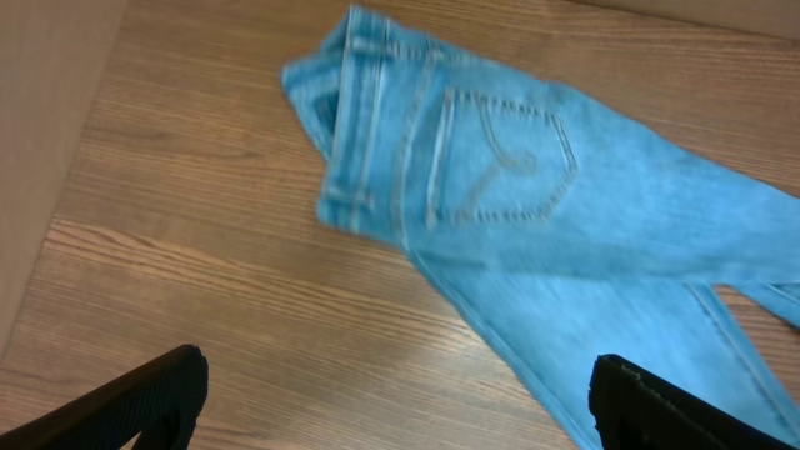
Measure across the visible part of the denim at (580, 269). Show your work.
Physical size ≈ 52.0 cm
Opposite edges: (308, 134), (763, 360)
Apparent size = √((763 - 308)² + (360 - 134)²) = 508 px
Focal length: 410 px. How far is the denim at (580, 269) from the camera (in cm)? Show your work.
Depth = focal length × physical size / apparent size = 410 × 52.0 / 508 = 42.0 cm
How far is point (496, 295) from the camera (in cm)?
41.8
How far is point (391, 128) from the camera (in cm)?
43.6
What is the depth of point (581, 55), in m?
0.451
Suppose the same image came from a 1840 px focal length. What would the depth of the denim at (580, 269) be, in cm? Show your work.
Depth = focal length × physical size / apparent size = 1840 × 52.0 / 508 = 188.3 cm
